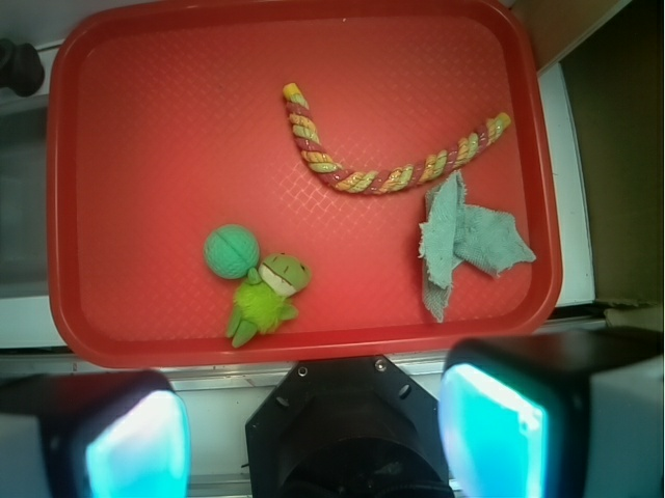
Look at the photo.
the green ball at <230, 251> - width ... 38 millimetres
est. distance the red tray at <157, 125> to the fuzzy yellow-green plush toy at <266, 299> ... 167 millimetres
depth to the pale blue cloth at <461, 242> ... 258 millimetres
